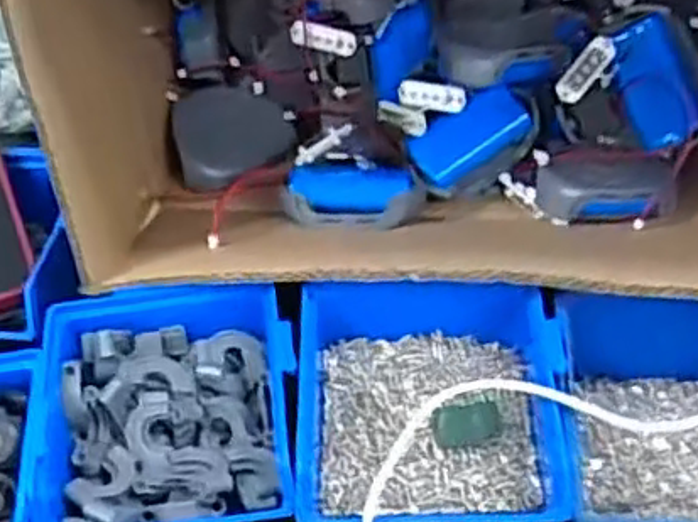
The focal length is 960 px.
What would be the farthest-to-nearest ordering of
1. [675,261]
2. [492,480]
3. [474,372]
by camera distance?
[675,261] → [474,372] → [492,480]

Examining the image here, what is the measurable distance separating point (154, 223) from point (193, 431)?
0.14 meters

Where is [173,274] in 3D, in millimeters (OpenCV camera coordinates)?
(-89, 7, 486)

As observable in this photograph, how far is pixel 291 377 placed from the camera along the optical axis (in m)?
0.44

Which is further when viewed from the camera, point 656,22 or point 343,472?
point 656,22

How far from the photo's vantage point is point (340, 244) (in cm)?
51.2

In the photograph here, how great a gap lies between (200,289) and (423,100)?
16.8 centimetres

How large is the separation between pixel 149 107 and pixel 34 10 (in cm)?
16.0

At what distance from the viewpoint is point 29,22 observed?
0.43 metres

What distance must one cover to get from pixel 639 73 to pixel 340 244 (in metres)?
0.19

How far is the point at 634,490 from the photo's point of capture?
1.442 ft

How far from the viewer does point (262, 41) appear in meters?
0.62

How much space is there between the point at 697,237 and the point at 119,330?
32.2 cm

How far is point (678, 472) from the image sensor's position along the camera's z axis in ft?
1.47

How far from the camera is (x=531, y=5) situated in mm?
601

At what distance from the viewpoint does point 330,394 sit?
1.564ft

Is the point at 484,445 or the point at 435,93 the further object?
the point at 435,93

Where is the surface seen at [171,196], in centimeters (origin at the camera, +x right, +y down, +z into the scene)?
(-10.9, -3.9, 59.2)

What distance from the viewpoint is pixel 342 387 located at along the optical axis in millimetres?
479

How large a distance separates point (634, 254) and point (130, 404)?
28.9cm

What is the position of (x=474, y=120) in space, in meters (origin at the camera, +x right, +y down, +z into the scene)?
(0.071, -0.079, 0.558)

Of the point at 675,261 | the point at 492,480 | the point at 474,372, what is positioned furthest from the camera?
the point at 675,261

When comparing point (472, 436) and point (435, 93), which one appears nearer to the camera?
point (472, 436)
